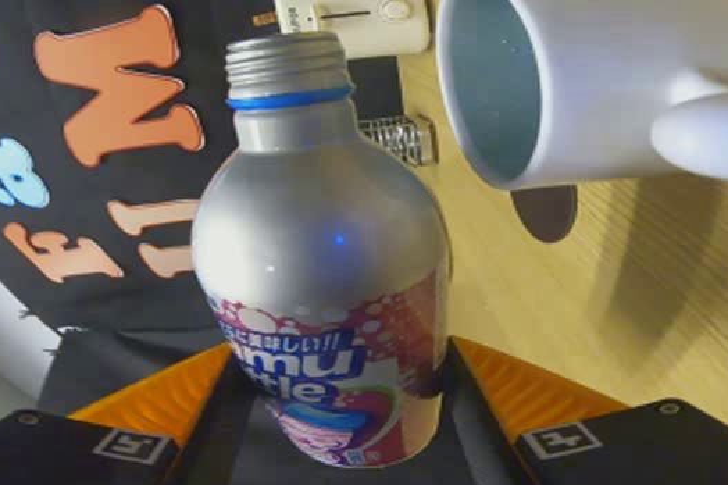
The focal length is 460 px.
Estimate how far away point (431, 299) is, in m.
0.109
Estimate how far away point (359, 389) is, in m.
0.108
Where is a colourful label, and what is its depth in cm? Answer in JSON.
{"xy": [342, 363], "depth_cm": 10.3}
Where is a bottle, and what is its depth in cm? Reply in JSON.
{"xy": [317, 227], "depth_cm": 9.4}
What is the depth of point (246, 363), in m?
0.113
